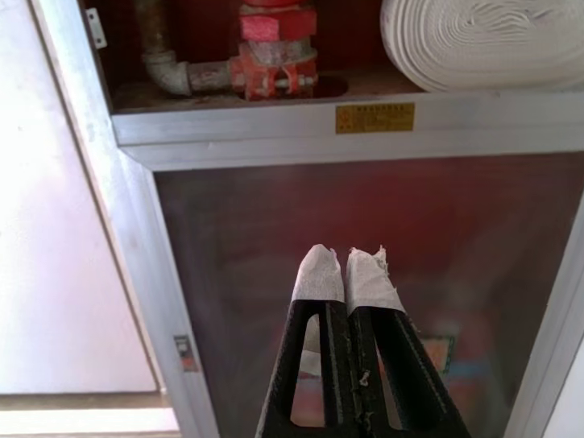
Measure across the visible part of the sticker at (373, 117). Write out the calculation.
True size: about 9.1 cm
Edges: (336, 119), (413, 116)
Apparent size = sqrt((413 - 336)^2 + (119 - 116)^2) = 77 px
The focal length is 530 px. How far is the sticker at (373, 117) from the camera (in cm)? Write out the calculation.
Distance from the camera = focal length * true size / apparent size = 530 * 9.1 / 77 = 62.6 cm
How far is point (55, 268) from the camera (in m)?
1.046
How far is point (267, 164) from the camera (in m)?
0.662
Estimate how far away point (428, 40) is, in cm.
60.4
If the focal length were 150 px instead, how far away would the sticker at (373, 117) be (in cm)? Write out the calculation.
Distance from the camera = focal length * true size / apparent size = 150 * 9.1 / 77 = 17.7 cm
